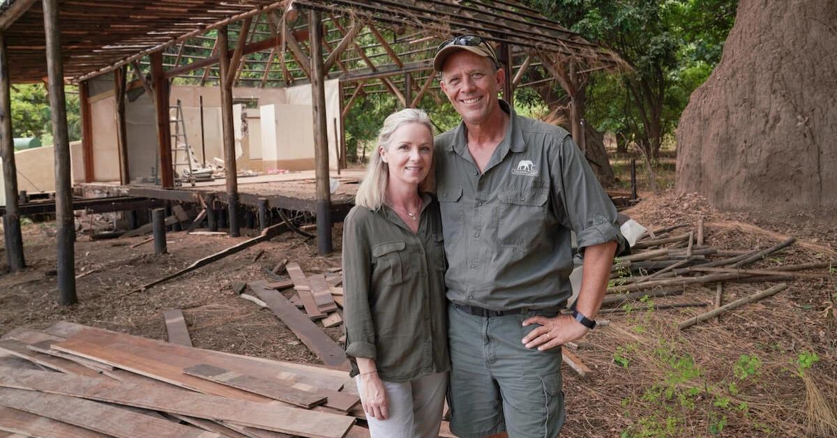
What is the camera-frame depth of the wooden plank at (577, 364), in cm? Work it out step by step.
Opposite edges: (561, 351), (590, 377)
Actual span across the view ~ 27.1 cm
Apparent span = sqrt((590 - 561)**2 + (377 - 351)**2) = 39 px
Focal length ~ 640 px
Depth = focal length * actual span / apparent span = 640 * 27.1 / 39 = 444.7 cm
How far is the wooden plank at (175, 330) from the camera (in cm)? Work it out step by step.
Opposite edges: (171, 309), (181, 345)
Actual span across the view ~ 35.3 cm
Apparent span = sqrt((181 - 171)**2 + (345 - 309)**2) = 37 px
Depth = focal length * actual span / apparent span = 640 * 35.3 / 37 = 610.6 cm
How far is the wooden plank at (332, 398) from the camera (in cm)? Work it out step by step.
Opposite edges: (307, 390), (359, 403)
Actual span across the view ~ 31.6 cm
Apparent span = sqrt((359 - 307)**2 + (403 - 390)**2) = 54 px
Depth = focal length * actual span / apparent span = 640 * 31.6 / 54 = 374.5 cm
